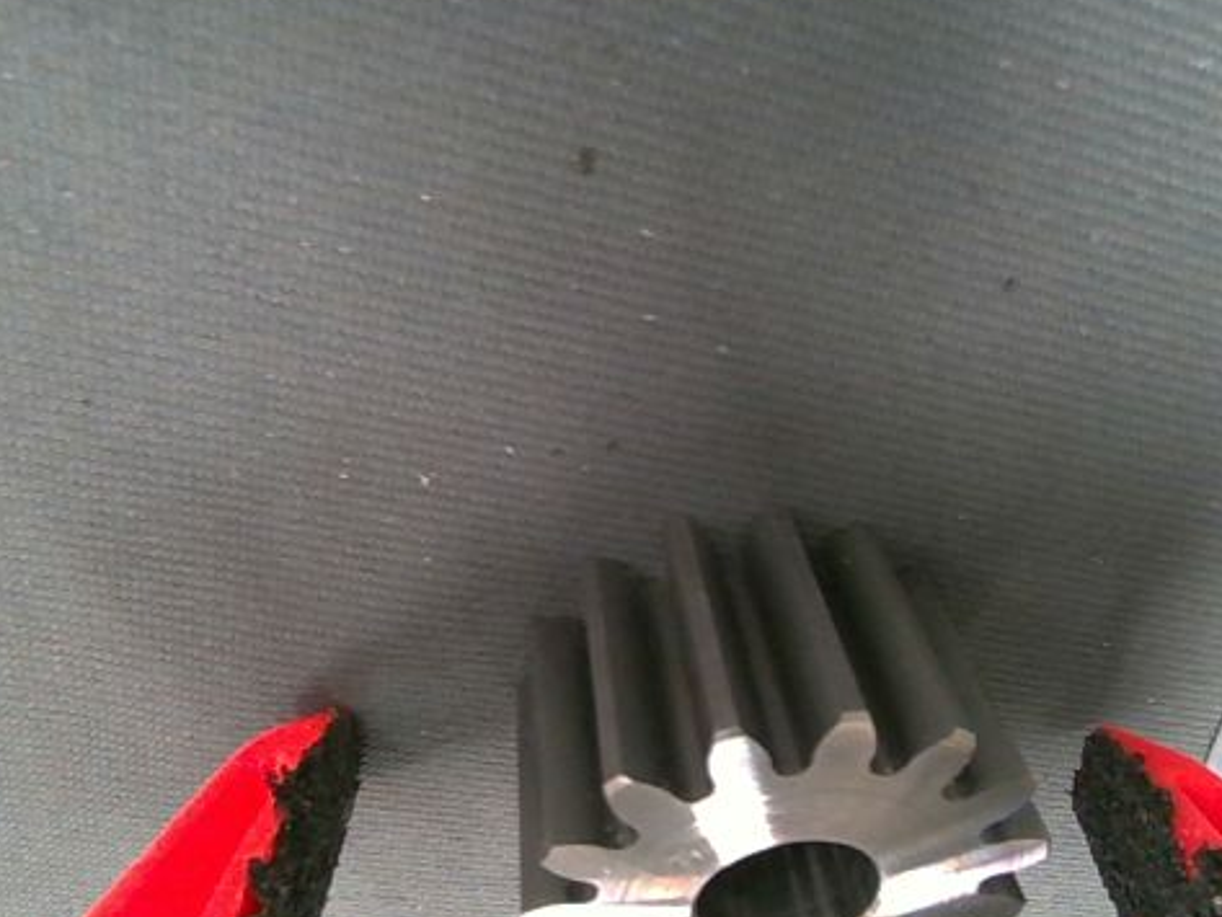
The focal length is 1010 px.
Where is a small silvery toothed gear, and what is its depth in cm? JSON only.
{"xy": [776, 783], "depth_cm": 6.9}
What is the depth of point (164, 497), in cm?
7.9
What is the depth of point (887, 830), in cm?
7.4
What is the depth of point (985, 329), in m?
0.078
